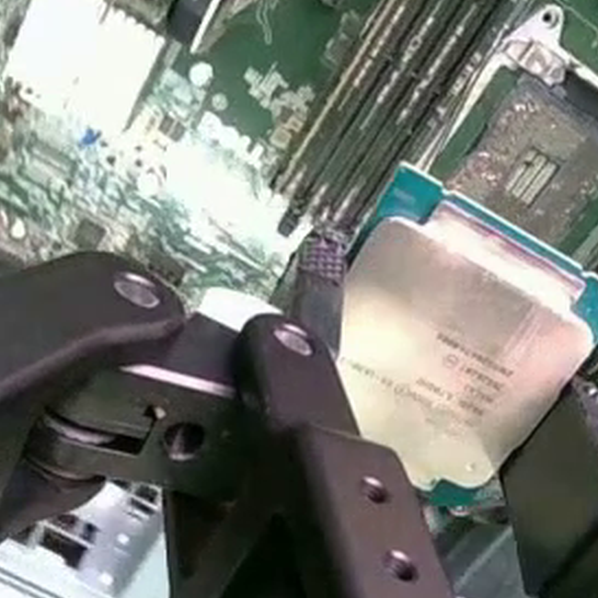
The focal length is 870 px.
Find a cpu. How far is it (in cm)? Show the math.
Location: (485, 325)
Edges: (342, 283), (547, 408)
Span in the image = √((547 - 342)² + (408 - 283)²) = 240 px
Physical span ≈ 4.2 cm
Depth = focal length × physical span / span in the image = 870 × 4.2 / 240 = 15.2 cm
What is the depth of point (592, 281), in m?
0.14
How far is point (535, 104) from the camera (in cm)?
31.1
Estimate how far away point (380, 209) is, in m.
0.14
